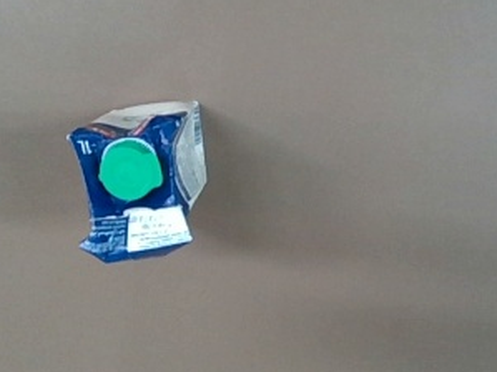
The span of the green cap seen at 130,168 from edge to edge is 0.03 m.
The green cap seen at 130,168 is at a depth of 0.35 m.
